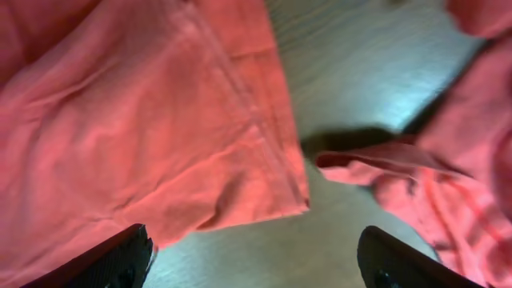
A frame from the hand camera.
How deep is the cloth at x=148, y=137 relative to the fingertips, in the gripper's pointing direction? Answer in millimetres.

116 millimetres

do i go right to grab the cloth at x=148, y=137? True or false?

false

